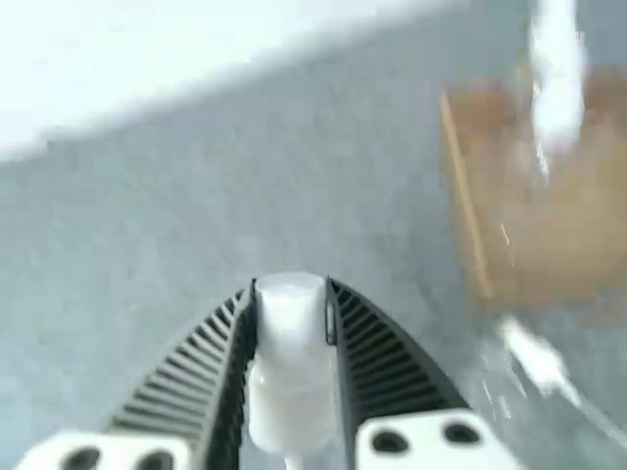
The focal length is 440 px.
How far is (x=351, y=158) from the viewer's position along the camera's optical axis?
408 millimetres

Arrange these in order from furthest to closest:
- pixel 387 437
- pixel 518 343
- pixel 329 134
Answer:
pixel 329 134
pixel 518 343
pixel 387 437

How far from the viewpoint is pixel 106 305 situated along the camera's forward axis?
0.40 meters

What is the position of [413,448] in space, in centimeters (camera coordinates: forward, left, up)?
(7.1, -1.6, -3.3)

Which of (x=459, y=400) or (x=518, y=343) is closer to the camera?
(x=459, y=400)

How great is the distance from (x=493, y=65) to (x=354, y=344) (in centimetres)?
41.1

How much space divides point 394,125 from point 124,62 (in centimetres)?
32.1

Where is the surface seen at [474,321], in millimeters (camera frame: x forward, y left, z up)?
(319, -116, -59)

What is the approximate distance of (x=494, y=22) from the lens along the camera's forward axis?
0.45 meters

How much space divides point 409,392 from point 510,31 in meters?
0.46

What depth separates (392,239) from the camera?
0.36 m

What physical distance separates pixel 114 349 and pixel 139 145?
0.703ft

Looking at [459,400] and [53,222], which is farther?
[53,222]

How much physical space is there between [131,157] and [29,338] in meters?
0.20

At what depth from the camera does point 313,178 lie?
0.41 metres

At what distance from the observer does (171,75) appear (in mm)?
529

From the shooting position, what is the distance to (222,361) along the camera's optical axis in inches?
3.76

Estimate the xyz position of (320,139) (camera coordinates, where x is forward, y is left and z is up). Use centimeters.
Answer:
(42.4, -0.8, 9.6)

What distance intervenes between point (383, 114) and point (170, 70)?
0.27 metres

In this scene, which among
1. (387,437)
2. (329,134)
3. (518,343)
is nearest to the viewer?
(387,437)

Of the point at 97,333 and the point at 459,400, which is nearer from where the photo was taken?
the point at 459,400

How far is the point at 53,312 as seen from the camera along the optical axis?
40.9 centimetres

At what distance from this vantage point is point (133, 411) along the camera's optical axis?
8.2cm
